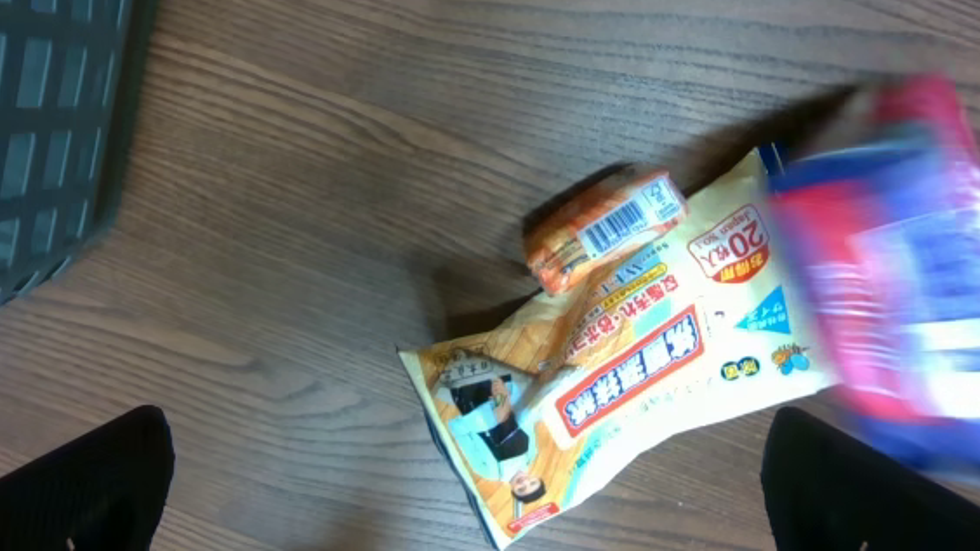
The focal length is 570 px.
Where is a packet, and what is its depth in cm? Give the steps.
Pixel: (626, 360)
Edges: (438, 444), (786, 270)
Size in pixels = √((786 − 438)² + (444 − 270)²) = 389 px
Real size ≈ 19.2 cm
Distance = focal length × real size ÷ size in pixels = 570 × 19.2 ÷ 389 = 28.1 cm
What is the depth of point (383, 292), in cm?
32.0
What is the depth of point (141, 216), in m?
0.322
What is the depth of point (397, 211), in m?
0.310
